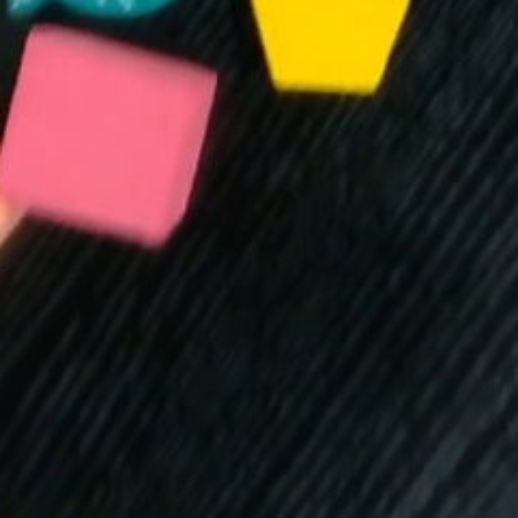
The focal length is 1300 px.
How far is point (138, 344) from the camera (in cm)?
28.6
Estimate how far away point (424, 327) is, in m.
0.283
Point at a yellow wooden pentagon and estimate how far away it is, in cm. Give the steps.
Position in the image: (329, 11)
Endpoints: (251, 6), (406, 14)
Size in the image = √((406 - 251)² + (14 - 6)²) = 155 px
Physical size ≈ 3.2 cm
Distance from the camera = focal length · physical size / size in the image = 1300 · 3.2 / 155 = 26.8 cm
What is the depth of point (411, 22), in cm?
27.5
